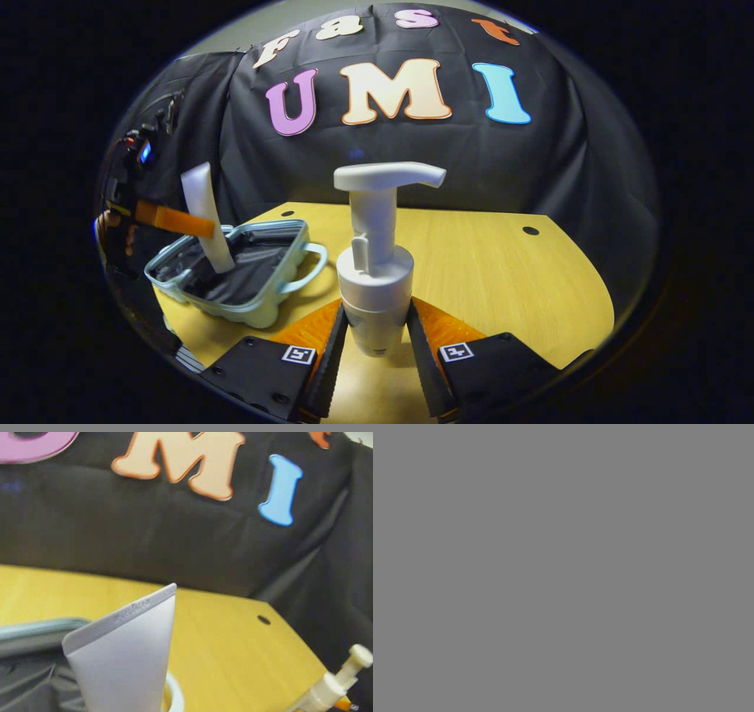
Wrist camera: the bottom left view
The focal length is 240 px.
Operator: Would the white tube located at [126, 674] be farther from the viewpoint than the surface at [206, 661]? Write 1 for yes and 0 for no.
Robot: 0
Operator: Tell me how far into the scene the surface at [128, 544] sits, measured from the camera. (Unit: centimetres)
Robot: Roughly 57.9 centimetres from the viewpoint.
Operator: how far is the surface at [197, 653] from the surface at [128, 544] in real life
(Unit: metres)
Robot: Roughly 0.348 metres.
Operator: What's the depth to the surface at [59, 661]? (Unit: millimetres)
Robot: It's 268 millimetres away.
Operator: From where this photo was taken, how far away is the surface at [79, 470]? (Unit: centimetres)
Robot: Around 44.5 centimetres.
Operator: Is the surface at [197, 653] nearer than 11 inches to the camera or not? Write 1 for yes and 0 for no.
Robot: 0
